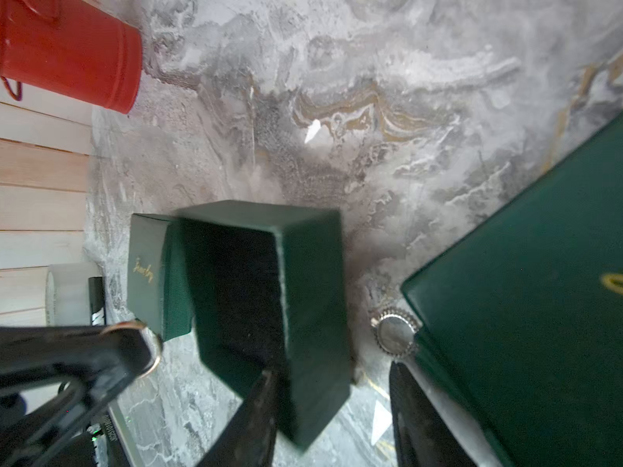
Q: if the hand moves 2 inches straight ahead, does it still fall short of the green lift-off lid box located at [159, 304]
(a) No
(b) Yes
A: b
Q: 5 inches forward along the gripper axis — would that still leave it short of the small white scrap located at [315, 125]?
(a) Yes
(b) No
A: b
Q: Is the green lift-off lid box located at [159, 304] sitting left or right of the fingertips?
(a) left
(b) right
A: a
Q: need to line up on the small white scrap located at [315, 125], how much each way
(a) 1 inch left, 3 inches down
(b) 1 inch left, 3 inches up
A: b
